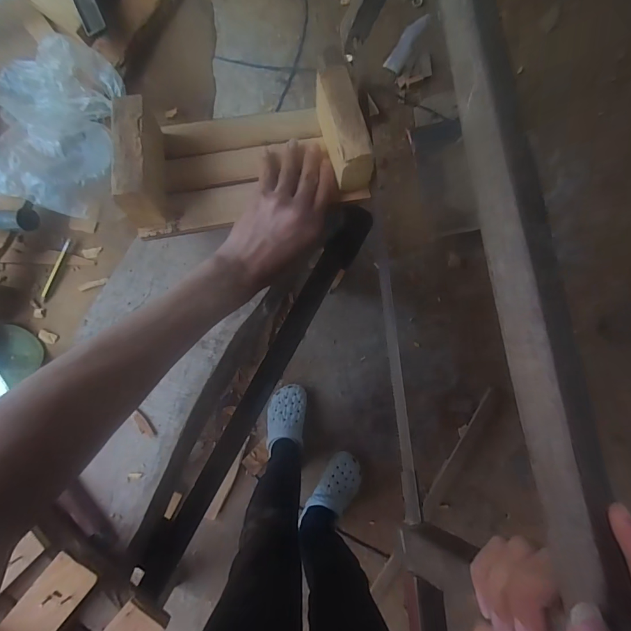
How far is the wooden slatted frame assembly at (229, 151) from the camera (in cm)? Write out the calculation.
Edge pixels: (111, 174), (371, 137)
Real span parallel to the image plane ≈ 28.3 cm
Span in pixels = sqrt((371 - 111)^2 + (174 - 137)^2) = 263 px
Focal length ≈ 370 px
Depth = focal length * real span / span in pixels = 370 * 28.3 / 263 = 39.8 cm
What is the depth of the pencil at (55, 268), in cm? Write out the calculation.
Edge pixels: (69, 238), (41, 303)
Real span parallel to the image plane ≈ 9.5 cm
Span in pixels = sqrt((69 - 41)^2 + (303 - 238)^2) = 71 px
Depth = focal length * real span / span in pixels = 370 * 9.5 / 71 = 49.5 cm
